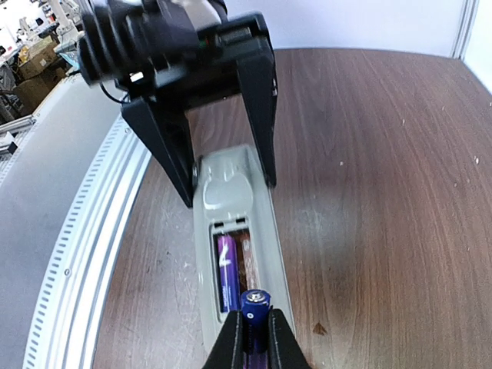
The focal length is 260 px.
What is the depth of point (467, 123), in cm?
35.0
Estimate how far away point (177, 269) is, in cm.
28.2
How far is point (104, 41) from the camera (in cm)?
6.2
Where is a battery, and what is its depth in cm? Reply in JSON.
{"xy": [226, 244], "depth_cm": 14.1}
